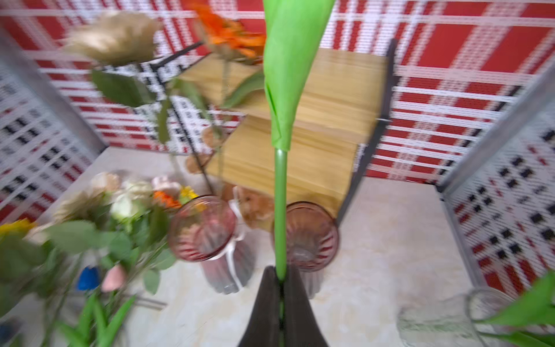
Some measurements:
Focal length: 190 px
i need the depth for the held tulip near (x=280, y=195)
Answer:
7.7cm or so.
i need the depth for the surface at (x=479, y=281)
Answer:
46.6cm or so.
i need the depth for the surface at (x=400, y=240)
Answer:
48.5cm or so.
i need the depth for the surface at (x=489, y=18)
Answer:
32.7cm or so.
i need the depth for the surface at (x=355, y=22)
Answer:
36.2cm or so.
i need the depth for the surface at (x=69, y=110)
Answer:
62.4cm or so.
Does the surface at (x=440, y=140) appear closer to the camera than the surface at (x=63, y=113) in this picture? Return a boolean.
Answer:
true
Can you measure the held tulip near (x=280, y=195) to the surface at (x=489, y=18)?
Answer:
~50.1cm
